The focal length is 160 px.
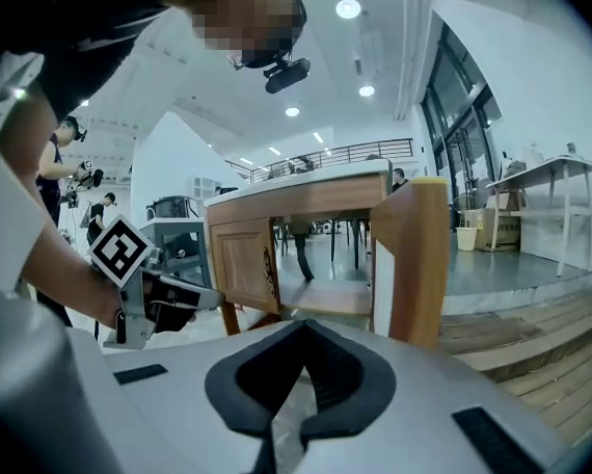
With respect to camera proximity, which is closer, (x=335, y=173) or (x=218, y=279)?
(x=335, y=173)

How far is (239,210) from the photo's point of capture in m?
0.47

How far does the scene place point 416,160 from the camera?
459.1 cm

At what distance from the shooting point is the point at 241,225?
47.6cm

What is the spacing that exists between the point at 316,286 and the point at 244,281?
263 mm

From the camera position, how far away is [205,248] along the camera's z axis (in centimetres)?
118.1

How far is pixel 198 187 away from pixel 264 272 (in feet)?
13.74

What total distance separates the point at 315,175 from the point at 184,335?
1.24 meters

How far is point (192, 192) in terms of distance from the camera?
3.44 metres

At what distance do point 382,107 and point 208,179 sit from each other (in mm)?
6591

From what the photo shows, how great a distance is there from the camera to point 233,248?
1.664 ft

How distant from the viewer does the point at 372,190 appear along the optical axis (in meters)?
0.31

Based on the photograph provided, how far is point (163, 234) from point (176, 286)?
1.02 m

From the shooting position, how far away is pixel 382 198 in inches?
11.73

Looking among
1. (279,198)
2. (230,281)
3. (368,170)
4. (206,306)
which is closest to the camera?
(206,306)

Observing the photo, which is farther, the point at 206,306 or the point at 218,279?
the point at 218,279

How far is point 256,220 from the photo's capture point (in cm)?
44.8

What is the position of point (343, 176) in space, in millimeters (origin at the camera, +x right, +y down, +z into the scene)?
(103, -136, 326)

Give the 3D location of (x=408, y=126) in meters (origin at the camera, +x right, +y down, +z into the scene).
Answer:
(4.355, -4.430, 4.570)

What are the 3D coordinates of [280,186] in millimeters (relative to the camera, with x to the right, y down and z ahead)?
(-40, -132, 400)

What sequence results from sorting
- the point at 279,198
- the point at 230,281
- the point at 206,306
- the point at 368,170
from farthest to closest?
the point at 230,281 > the point at 279,198 > the point at 368,170 > the point at 206,306

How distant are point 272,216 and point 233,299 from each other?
34.3cm

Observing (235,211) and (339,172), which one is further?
(235,211)
